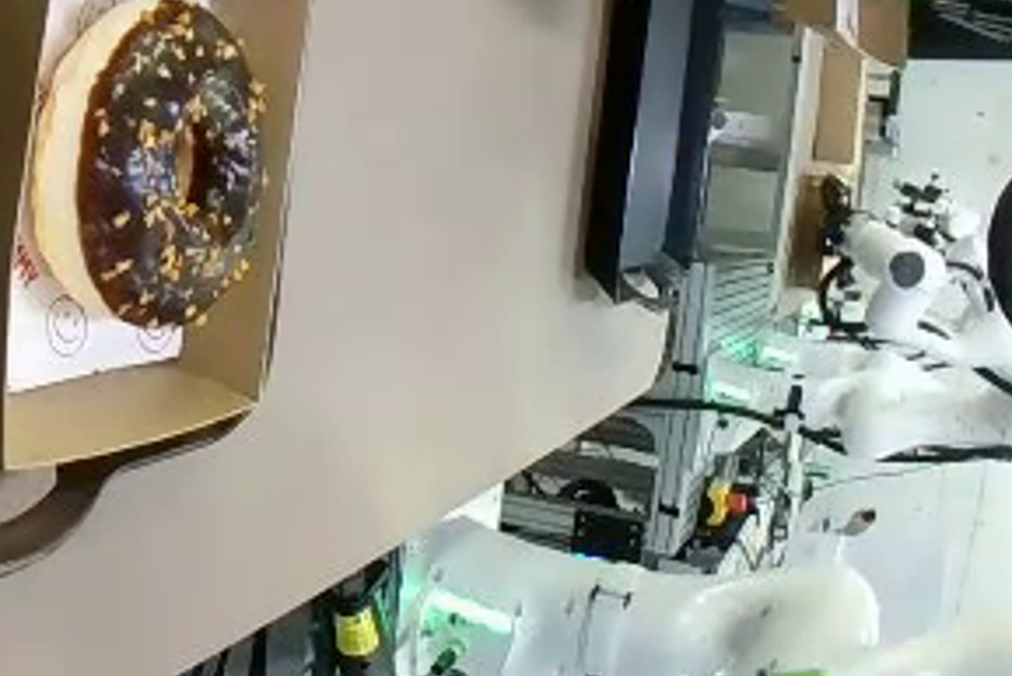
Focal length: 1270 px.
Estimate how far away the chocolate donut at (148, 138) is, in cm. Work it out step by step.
Physical span ≈ 9.0 cm
Opposite edges: (141, 327), (154, 2)
Span in the image = √((154 − 141)² + (327 − 2)²) = 325 px
Distance from the camera = focal length × physical span ÷ span in the image = 1270 × 9.0 ÷ 325 = 35.2 cm
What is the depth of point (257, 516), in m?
0.492
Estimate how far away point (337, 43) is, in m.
0.498
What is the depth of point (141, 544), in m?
0.416
